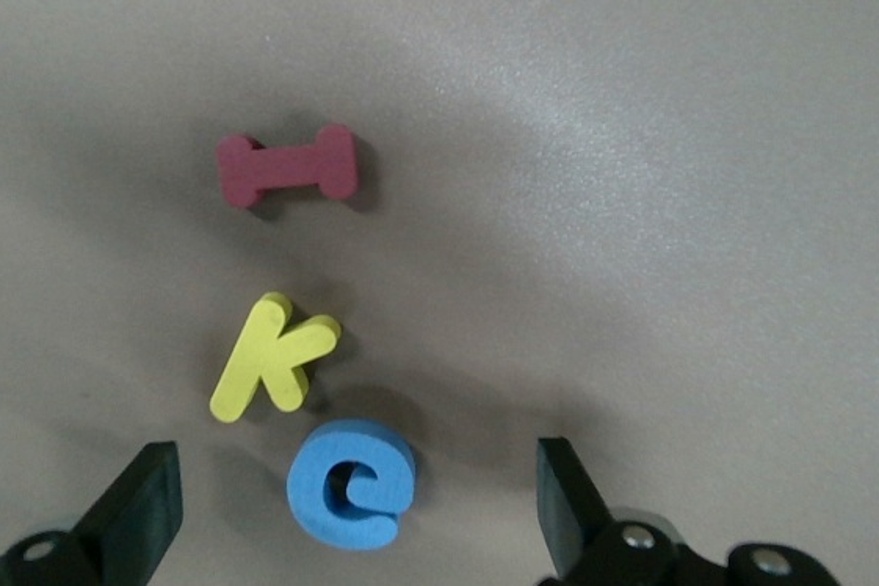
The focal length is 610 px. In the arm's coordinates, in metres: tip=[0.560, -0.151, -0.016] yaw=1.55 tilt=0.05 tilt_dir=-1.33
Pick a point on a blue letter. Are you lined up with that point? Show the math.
Blue letter: at (362, 522)
Spot straight below the gripper: (360, 448)
Gap right in the picture ≈ 0.002 m
Gap up in the picture ≈ -0.008 m
Picture right, in the arm's axes = (cos(yaw), sin(yaw)) = (cos(1.55), sin(1.55)) = (0.021, 1.000)
Picture up, in the arm's axes = (-sin(yaw), cos(yaw)) = (-1.000, 0.021)
Move = gap right * picture right + gap up * picture up = 0.002 * (0.021, 1.000) + (-0.008) * (-1.000, 0.021) = (0.008, 0.002) m
Goal = tip + move = (0.560, -0.151) + (0.008, 0.002) = (0.568, -0.149) m
Length of the move = sqrt(0.008^2 + 0.002^2) = 0.008 m
Lined up (within 0.02 m)? 0.008 < 0.02, so yes
